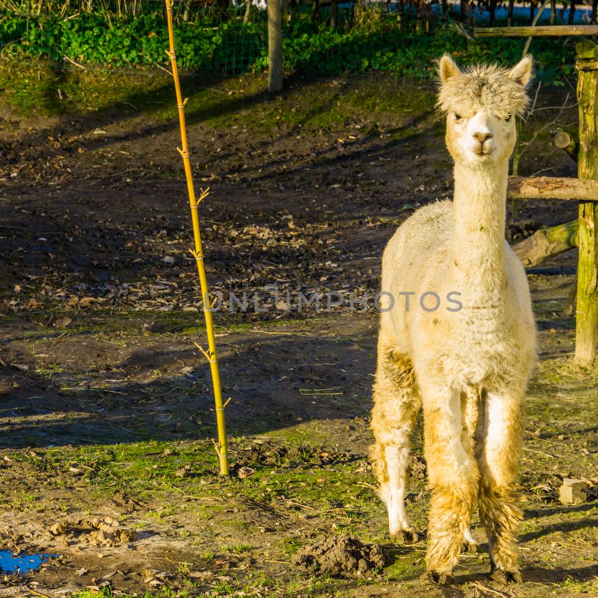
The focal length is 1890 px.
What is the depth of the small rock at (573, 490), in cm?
1182.0
